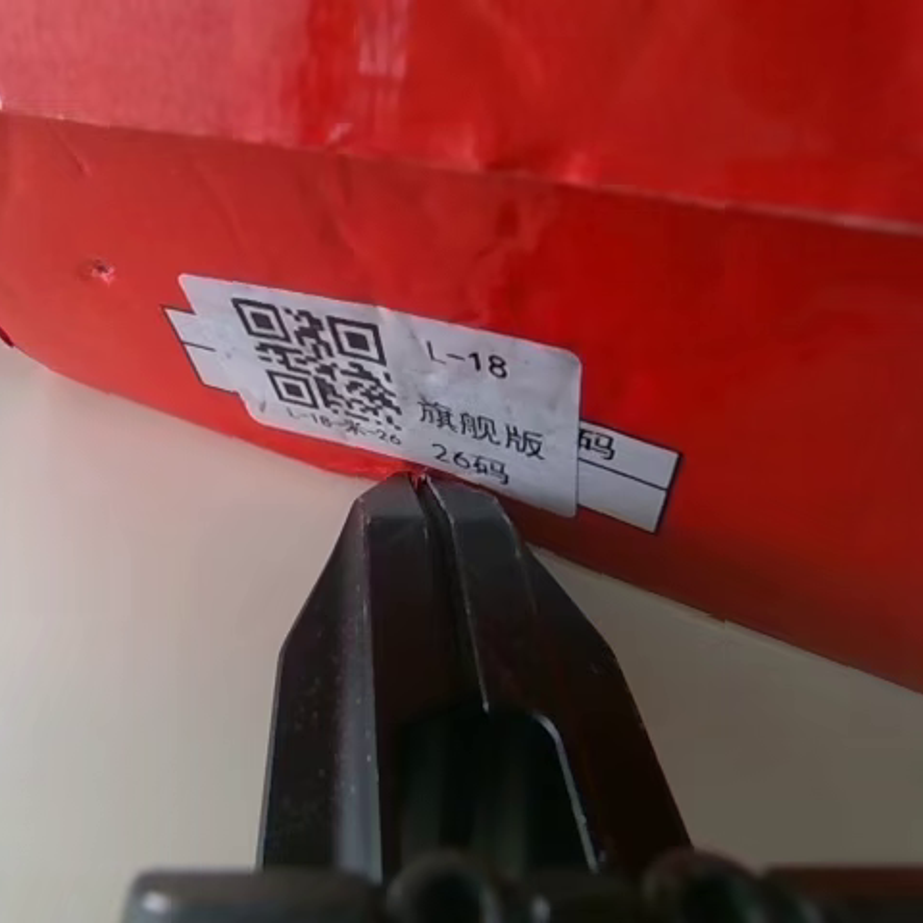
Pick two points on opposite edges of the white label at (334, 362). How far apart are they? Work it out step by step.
Actual size ≈ 4.8 cm
Edges: (170, 312), (578, 437)
Apparent size = √((578 − 170)² + (437 − 312)²) = 427 px
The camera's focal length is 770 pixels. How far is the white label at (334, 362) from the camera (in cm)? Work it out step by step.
Depth = focal length × actual size / apparent size = 770 × 4.8 / 427 = 8.7 cm
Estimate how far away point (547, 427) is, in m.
0.076
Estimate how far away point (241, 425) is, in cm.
11.0
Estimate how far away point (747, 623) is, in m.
0.091
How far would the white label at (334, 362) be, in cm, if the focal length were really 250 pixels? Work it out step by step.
Depth = focal length × actual size / apparent size = 250 × 4.8 / 427 = 2.8 cm
